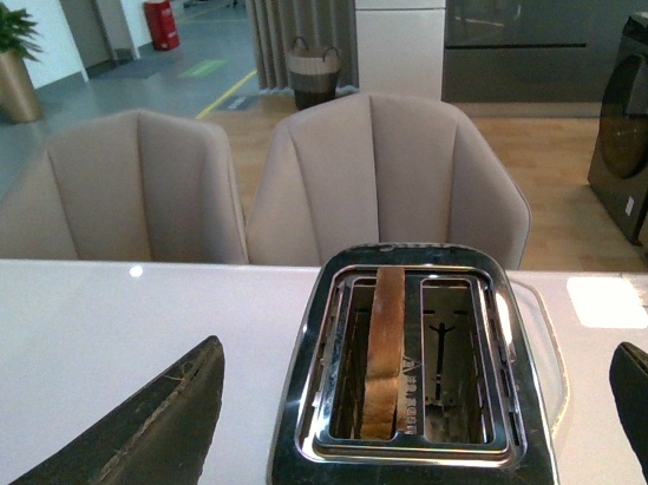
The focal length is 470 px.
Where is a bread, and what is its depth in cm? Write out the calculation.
Location: (386, 321)
Endpoints: (367, 351), (402, 354)
Apparent size = √((402 - 367)² + (354 - 351)²) = 35 px
Actual size ≈ 2.0 cm
Distance from the camera = focal length · actual size / apparent size = 470 · 2.0 / 35 = 26.9 cm
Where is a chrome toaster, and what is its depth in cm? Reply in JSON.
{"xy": [457, 452], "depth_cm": 24.3}
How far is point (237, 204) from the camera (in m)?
0.784
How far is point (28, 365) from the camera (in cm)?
56.6
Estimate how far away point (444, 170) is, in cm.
86.8
